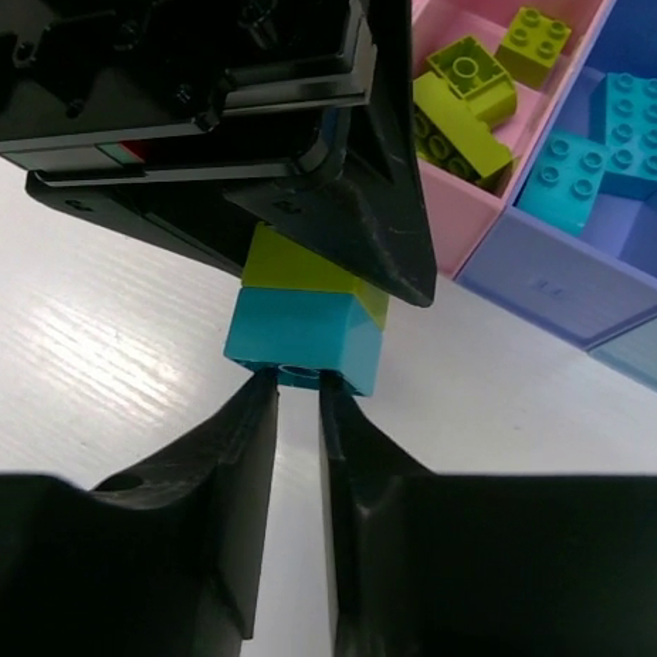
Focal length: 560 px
[request] Would the cyan brick at (627, 104) survive a crop that discards everything to the left of the gripper?
[reply] yes
[request] Which edge of the photo, right or left, is the narrow pink bin at (495, 3) nearer to?
[reply] right
